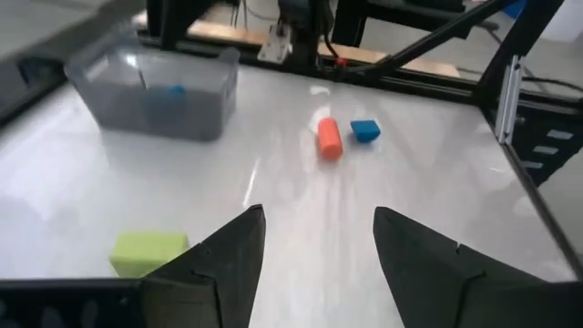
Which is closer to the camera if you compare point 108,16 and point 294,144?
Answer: Point 294,144
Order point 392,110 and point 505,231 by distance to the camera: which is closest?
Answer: Point 505,231
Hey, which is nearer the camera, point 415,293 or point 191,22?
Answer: Point 415,293
